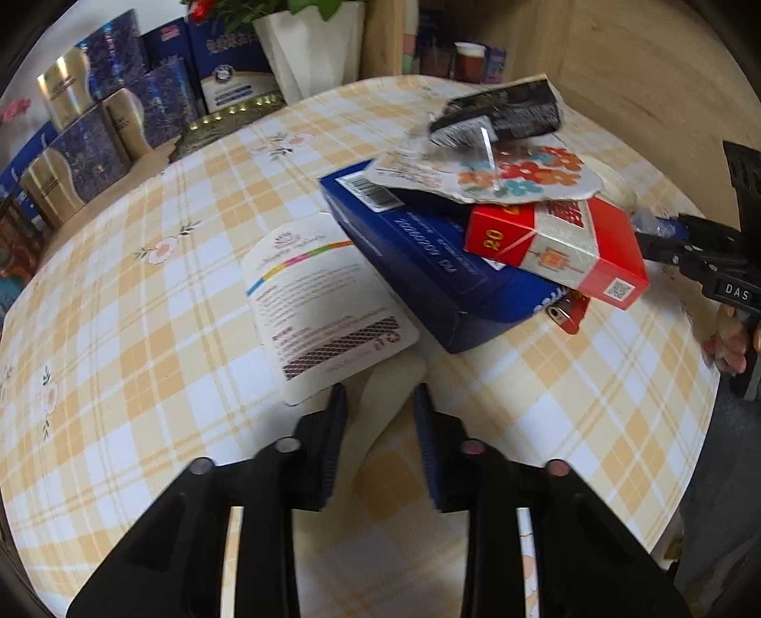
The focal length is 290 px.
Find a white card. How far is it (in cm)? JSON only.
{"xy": [328, 320], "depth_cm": 14.4}
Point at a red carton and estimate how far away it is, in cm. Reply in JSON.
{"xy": [582, 245], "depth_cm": 9.6}
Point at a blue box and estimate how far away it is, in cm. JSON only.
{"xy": [466, 299], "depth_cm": 11.0}
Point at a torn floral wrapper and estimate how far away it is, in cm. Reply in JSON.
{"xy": [535, 168], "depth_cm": 10.7}
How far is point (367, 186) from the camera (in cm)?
14.4
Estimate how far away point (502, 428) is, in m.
0.123
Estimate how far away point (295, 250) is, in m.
0.171
